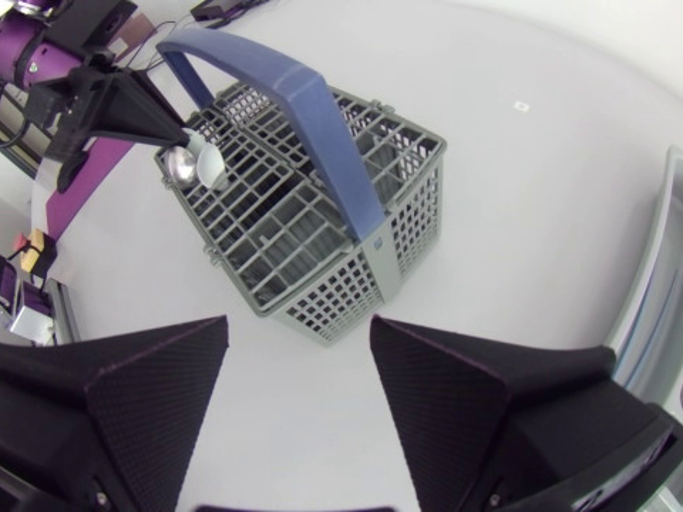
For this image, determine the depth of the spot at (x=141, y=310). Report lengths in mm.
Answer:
It's about 338 mm away.
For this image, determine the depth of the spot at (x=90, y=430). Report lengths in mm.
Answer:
It's about 36 mm away.
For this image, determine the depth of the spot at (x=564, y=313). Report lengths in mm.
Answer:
It's about 224 mm away.
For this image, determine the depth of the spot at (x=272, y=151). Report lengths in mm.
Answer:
It's about 216 mm away.
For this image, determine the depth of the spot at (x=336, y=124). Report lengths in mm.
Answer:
It's about 123 mm away.
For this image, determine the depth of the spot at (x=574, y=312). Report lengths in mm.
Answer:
It's about 221 mm away.
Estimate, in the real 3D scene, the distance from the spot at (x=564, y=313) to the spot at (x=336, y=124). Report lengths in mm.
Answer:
~240 mm
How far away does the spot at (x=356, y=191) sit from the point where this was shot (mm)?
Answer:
That's 152 mm.
